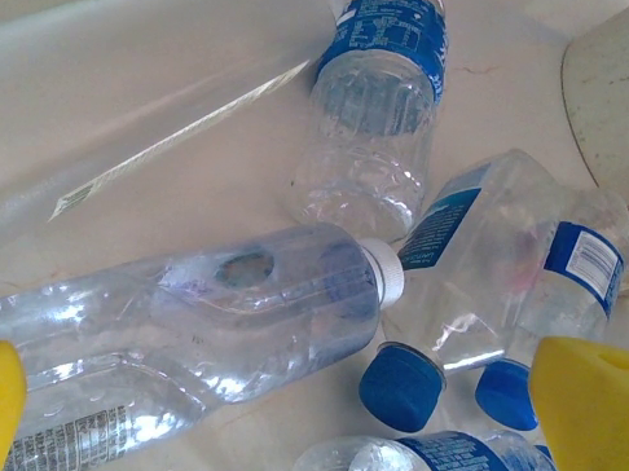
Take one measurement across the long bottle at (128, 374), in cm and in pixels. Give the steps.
Physical size ≈ 5.0 cm
Edges: (100, 270), (147, 444)
Size in the image = √((147 − 100)² + (444 − 270)²) = 180 px
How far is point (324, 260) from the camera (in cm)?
19.0
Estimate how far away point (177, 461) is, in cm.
18.3
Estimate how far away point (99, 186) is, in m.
0.192
